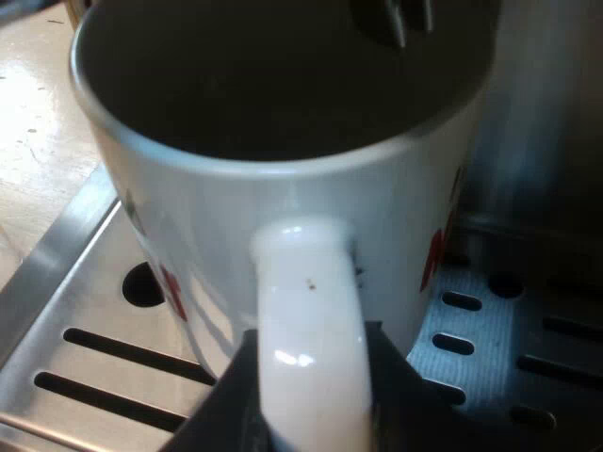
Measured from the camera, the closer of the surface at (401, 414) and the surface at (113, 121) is the surface at (401, 414).
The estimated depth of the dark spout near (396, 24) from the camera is 3.8 in.
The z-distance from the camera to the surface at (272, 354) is 3.2 in.
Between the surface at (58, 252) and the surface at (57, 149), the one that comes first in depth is the surface at (58, 252).
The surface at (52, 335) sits 7.2 in from the camera.
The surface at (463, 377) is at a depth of 6.7 in.
